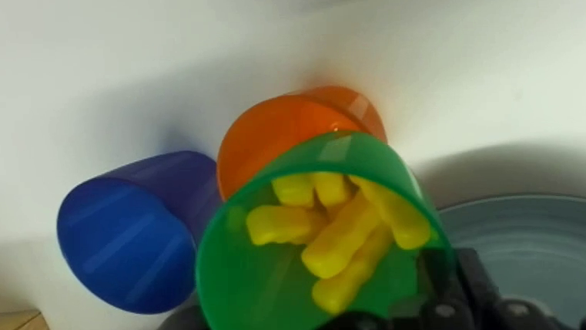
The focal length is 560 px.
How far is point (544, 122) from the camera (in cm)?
29.9
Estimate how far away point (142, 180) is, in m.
0.27
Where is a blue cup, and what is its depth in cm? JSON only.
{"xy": [135, 213], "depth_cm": 34.8}
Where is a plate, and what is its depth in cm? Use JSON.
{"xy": [583, 256], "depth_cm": 32.0}
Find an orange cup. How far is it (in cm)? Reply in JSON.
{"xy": [293, 117], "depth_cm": 24.0}
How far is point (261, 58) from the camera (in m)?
0.31
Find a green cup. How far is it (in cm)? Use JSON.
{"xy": [255, 281], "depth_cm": 19.3}
